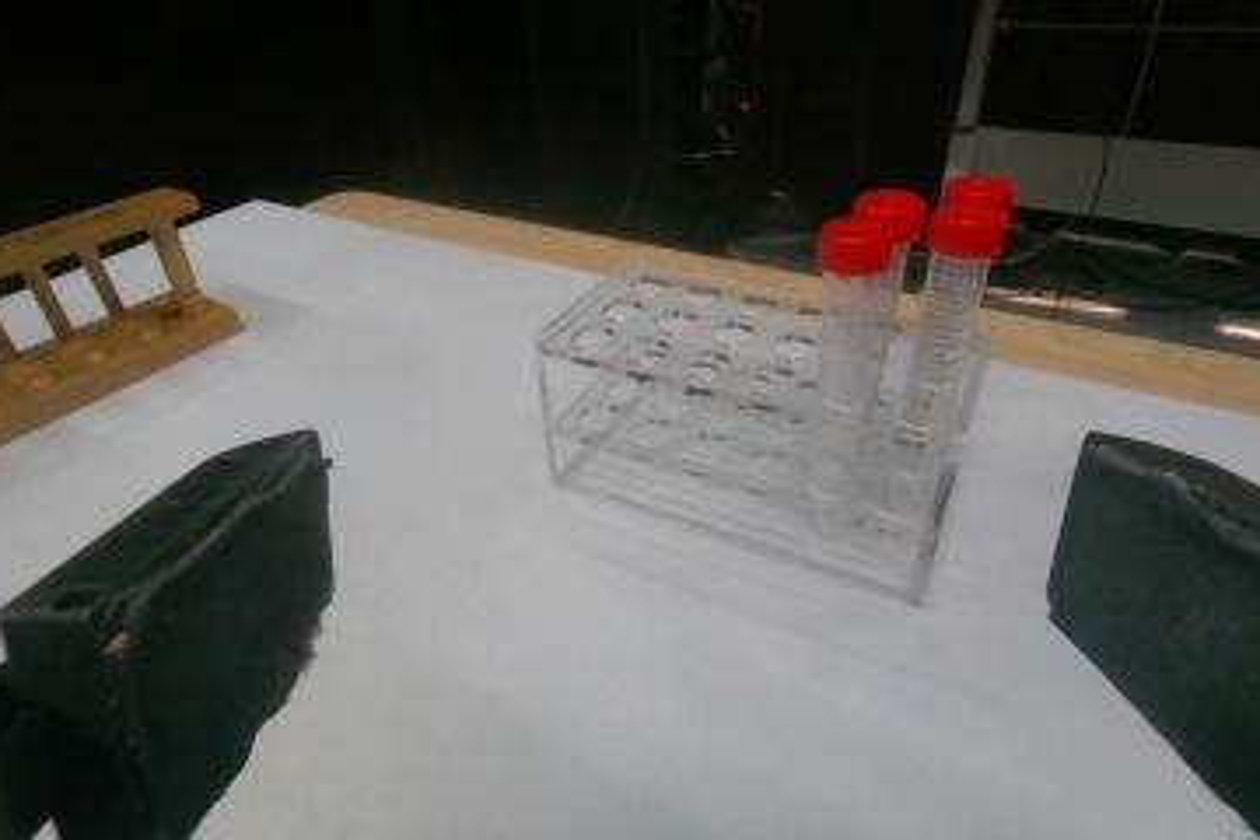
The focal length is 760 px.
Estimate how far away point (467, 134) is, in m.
1.621
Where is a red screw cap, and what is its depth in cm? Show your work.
Pixel: (964, 232)
Endpoints: (929, 231), (1002, 231)
Span in pixels = 1002 − 929 = 73 px
Actual span ≈ 2.0 cm
Distance from the camera = focal length × actual span / span in pixels = 760 × 2.0 / 73 = 20.8 cm
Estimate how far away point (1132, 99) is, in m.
1.554
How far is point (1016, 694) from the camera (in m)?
0.235
